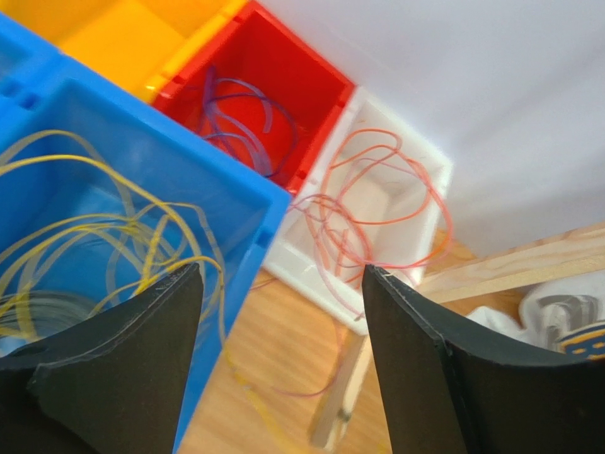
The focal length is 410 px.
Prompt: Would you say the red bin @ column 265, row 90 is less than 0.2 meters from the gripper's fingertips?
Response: No

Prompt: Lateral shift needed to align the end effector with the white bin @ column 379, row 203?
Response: 10 centimeters right

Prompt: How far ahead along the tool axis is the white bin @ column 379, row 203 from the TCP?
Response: 21 centimeters

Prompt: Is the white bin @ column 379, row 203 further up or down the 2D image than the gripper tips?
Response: Up

